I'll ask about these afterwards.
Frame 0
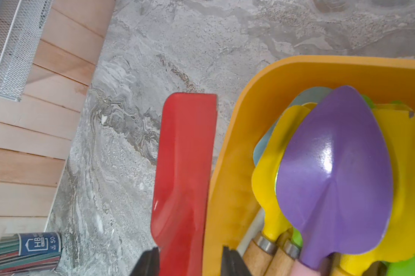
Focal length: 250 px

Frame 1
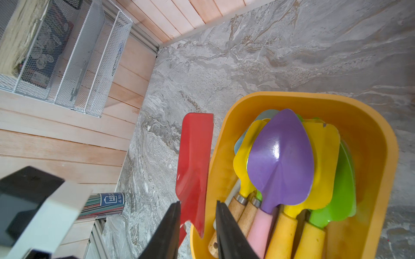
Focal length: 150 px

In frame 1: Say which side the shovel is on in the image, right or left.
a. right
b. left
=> a
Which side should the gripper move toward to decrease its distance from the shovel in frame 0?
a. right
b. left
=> a
